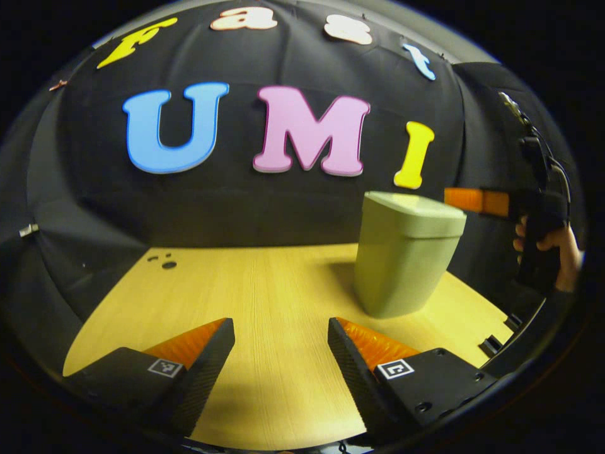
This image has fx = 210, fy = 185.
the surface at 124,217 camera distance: 496 mm
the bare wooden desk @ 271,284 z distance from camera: 525 mm
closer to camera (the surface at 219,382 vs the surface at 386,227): The surface at 219,382
